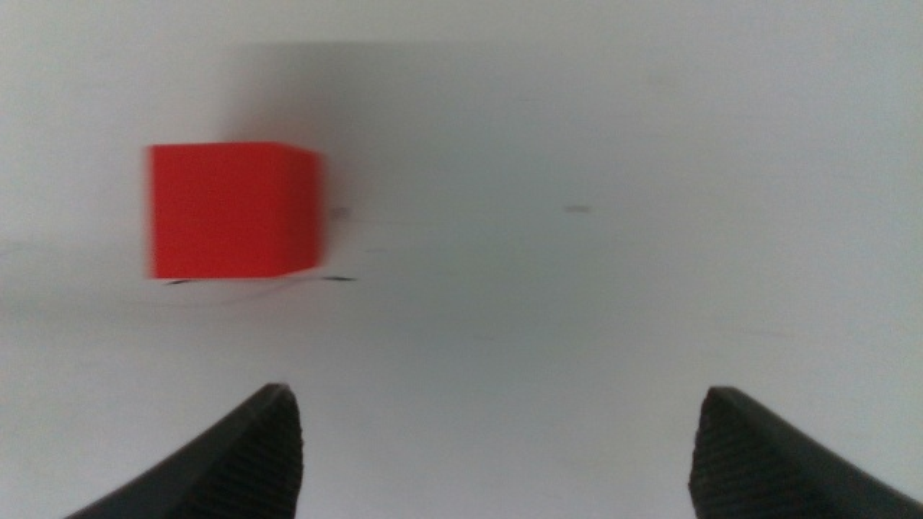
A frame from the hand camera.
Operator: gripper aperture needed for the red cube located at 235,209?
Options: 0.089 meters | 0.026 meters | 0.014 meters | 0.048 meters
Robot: 0.048 meters
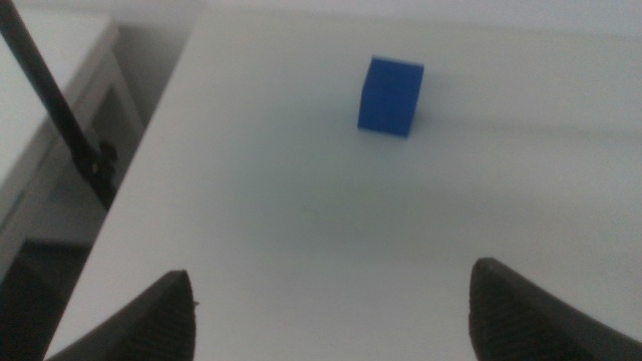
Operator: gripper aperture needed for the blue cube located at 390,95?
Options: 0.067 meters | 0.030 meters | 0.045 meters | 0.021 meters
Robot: 0.045 meters
